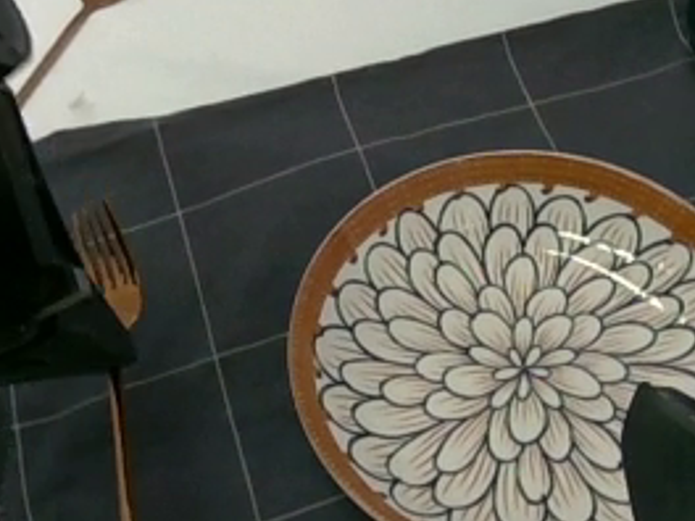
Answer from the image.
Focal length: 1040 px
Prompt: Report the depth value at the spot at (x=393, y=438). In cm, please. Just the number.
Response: 44.4

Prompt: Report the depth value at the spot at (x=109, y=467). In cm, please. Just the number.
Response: 45.1

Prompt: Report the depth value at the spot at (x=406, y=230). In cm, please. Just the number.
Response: 49.3

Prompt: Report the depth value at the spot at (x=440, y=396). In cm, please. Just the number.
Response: 45.8

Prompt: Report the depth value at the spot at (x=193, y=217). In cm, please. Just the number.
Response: 52.4

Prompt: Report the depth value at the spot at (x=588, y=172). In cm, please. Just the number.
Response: 49.1

